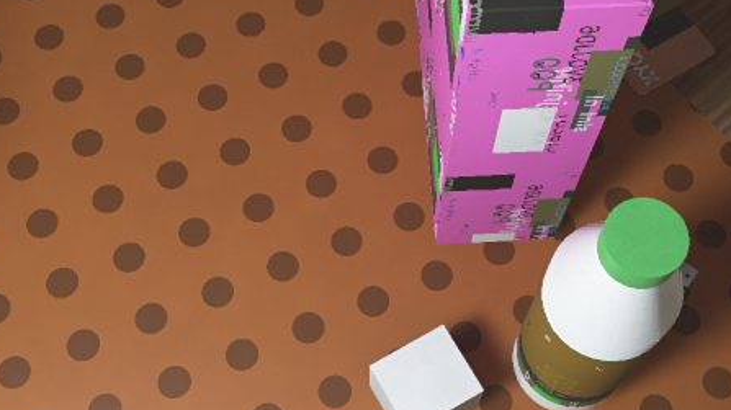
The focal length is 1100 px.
**Question:** Camera-to-box at (522, 5) range?
**Answer:** Roughly 361 mm.

**Question:** Camera-to-bottle at (602, 306) range?
**Answer:** Roughly 406 mm.

**Question:** Camera-to-point (486, 43) range?
**Answer:** Roughly 380 mm.

**Question:** Camera-to-block at (424, 386) range?
**Answer:** Roughly 497 mm.

**Question:** Camera-to-point (583, 291) range?
**Answer:** Roughly 410 mm.

**Question:** Camera-to-point (627, 345) range?
**Answer:** Roughly 418 mm.

**Question:** What distance separates point (589, 118) from the camera?
**Answer:** Roughly 438 mm.

**Question:** depth from camera for point (443, 44)
**Answer:** Roughly 462 mm.

